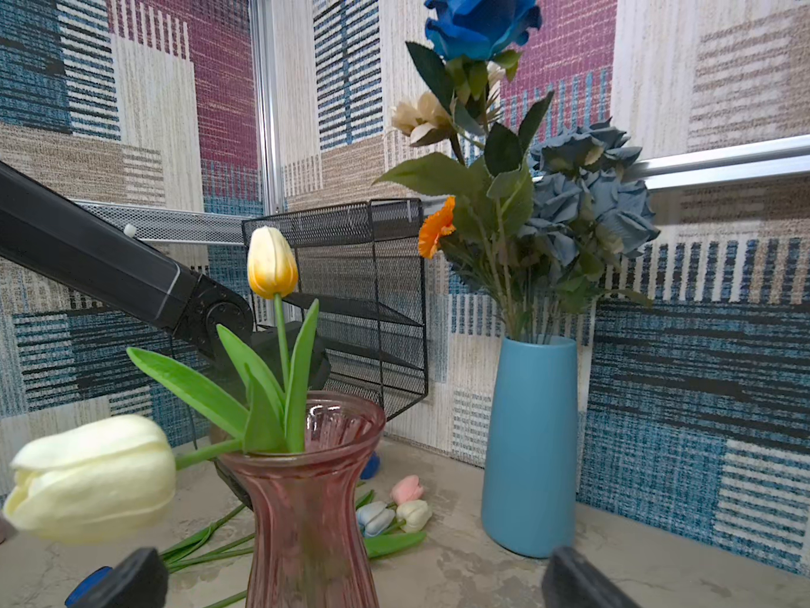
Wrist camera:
**Question:** From the middle of the image, which direction, right or left, should a sideways sweep go so that it reaches the border having never met the yellow tulip seen at column 272, row 266?
**Answer:** right

**Question:** A hand reaching in from which edge of the photo is less likely to knock the blue vase, left or right?
**Answer:** left

**Question:** If the photo were rotated 90 degrees clockwise, would the blue vase appear below or above the yellow tulip seen at column 272, row 266?
**Answer:** below

**Question:** If a depth image from this camera shows near things brighter, would the yellow tulip seen at column 272, row 266 appear brighter than the blue vase?
**Answer:** yes

**Question:** With view-space z negative in front of the camera, would the blue vase or the yellow tulip seen at column 272, row 266 have a z of smaller magnitude? Answer the blue vase or the yellow tulip seen at column 272, row 266.
**Answer:** the yellow tulip

